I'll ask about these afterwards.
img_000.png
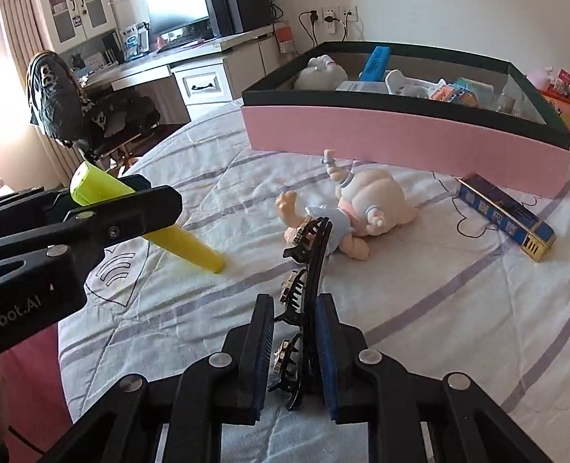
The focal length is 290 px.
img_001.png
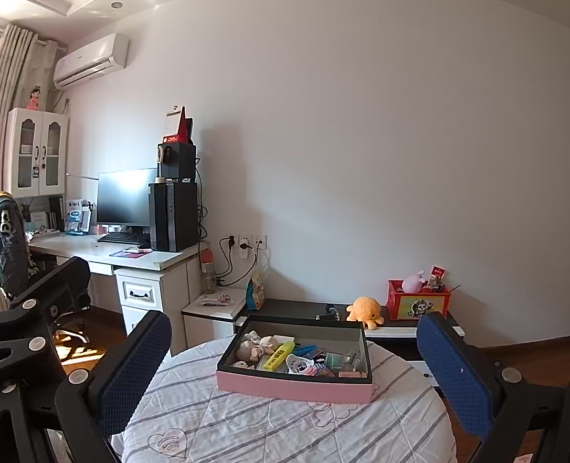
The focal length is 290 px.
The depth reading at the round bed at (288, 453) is 34 centimeters.
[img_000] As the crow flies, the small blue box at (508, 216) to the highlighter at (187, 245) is 19 centimeters.
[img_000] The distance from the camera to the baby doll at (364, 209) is 16 centimeters.
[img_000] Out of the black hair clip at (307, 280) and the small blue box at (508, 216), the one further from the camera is the small blue box.
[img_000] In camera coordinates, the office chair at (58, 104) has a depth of 112 centimeters.
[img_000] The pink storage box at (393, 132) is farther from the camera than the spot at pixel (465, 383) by 14 centimeters.
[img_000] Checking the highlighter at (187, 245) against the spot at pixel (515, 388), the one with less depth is the spot at pixel (515, 388).
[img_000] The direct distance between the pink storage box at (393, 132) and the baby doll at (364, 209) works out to 8 centimeters.
